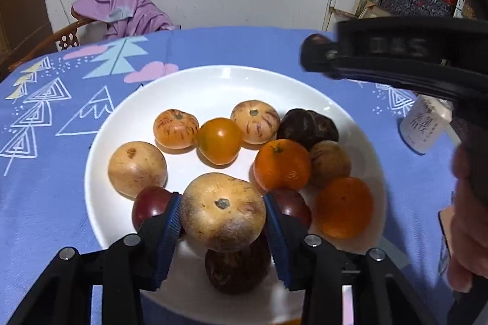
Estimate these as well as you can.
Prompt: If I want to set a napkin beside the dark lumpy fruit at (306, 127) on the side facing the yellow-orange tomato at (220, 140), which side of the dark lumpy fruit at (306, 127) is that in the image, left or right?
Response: Left

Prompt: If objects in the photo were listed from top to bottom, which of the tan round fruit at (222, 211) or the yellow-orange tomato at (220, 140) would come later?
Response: The tan round fruit

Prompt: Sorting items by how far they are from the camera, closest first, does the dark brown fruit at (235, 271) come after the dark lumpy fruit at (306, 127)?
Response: No

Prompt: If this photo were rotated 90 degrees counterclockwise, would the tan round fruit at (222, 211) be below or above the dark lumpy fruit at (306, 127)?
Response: Below

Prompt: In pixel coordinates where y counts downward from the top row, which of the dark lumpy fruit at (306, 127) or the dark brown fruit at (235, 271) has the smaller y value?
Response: The dark lumpy fruit

